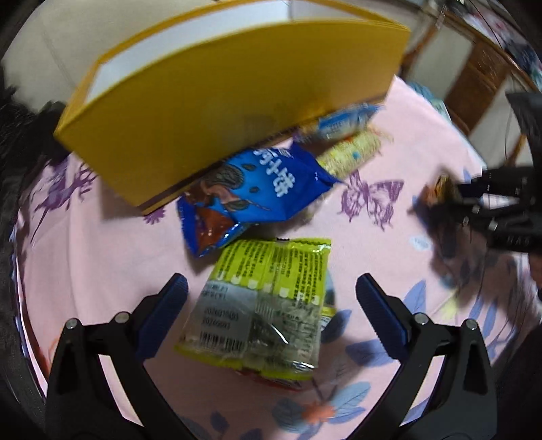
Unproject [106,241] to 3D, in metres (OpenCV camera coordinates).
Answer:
(-0.172, 0.027, 0.167)

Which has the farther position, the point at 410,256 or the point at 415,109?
the point at 415,109

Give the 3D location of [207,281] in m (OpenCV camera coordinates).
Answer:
(-0.037, 0.039, 0.116)

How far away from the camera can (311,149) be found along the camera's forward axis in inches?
7.16

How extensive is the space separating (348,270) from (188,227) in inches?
4.73

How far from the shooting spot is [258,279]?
11.6cm

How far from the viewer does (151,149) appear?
122 mm

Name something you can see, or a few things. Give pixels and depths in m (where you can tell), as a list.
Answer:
- dark blue packet (250, 189): 0.139 m
- red packet (271, 381)
- yellow-green snack packet (264, 305): 0.104 m

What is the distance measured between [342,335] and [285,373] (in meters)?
0.06

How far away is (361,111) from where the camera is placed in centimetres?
14.4

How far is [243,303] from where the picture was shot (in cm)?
10.4

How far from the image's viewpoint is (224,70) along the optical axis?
102 millimetres

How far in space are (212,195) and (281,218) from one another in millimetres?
46

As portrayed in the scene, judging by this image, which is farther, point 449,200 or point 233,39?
point 449,200

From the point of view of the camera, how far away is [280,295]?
0.11m

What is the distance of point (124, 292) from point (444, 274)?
0.29 metres

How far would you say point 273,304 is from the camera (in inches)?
4.13
